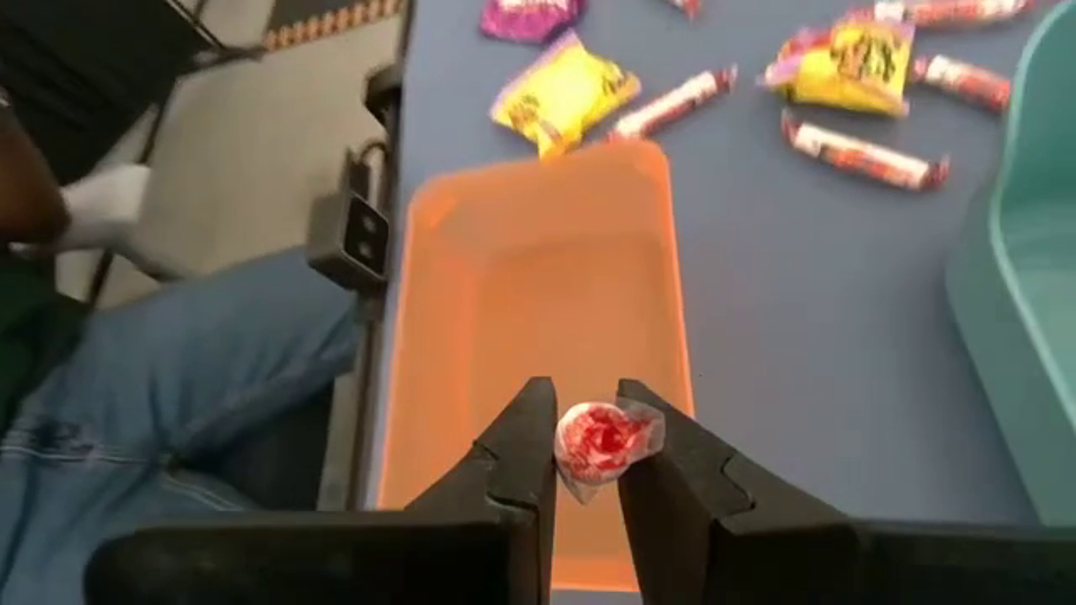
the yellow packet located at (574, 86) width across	6.7 cm
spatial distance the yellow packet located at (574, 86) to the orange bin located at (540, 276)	12.0 cm
